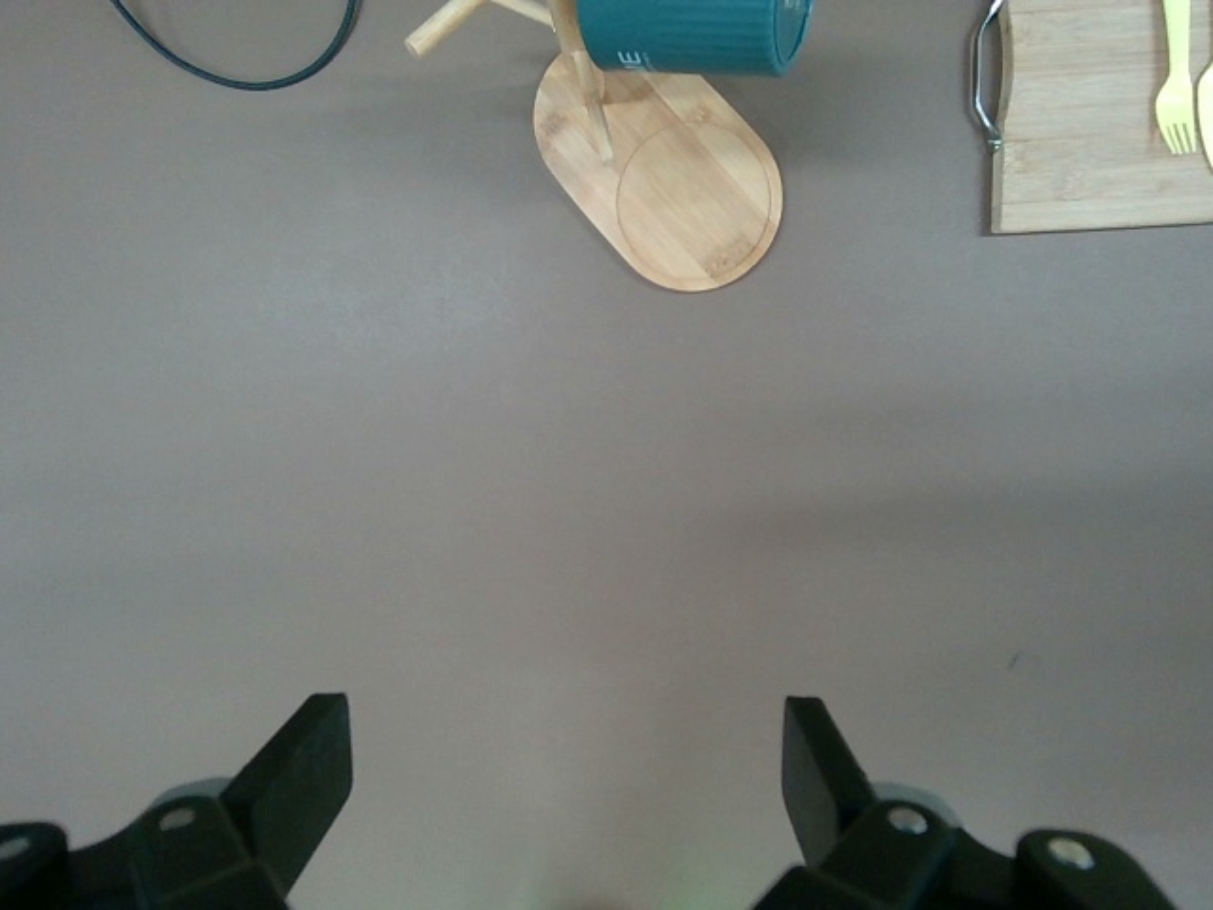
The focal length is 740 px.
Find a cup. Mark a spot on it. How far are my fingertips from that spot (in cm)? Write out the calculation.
Where the fingertips would meet: pixel (566, 741), depth ≈ 16.4 cm
Cup: pixel (692, 33), depth ≈ 33.9 cm
Forward = object depth - fingertip depth = 33.9 - 16.4 = 17.5 cm
Right of the fingertips ≈ 4.8 cm
Down from the fingertips ≈ -26.2 cm
Total distance = sqrt(forward^2 + right^2 + down^2) = sqrt(17.5^2 + 4.8^2 + (-26.2)^2) = 31.9 cm
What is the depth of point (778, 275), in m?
0.588
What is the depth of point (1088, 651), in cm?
63.1
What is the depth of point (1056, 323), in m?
0.587
